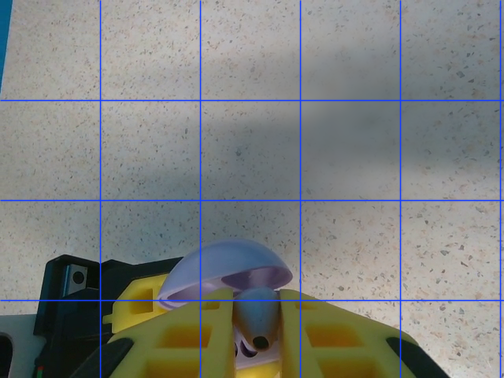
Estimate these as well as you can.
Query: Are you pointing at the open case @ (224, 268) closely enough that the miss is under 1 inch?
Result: Yes.
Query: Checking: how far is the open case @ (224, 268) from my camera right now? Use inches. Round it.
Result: Approx. 4 inches.
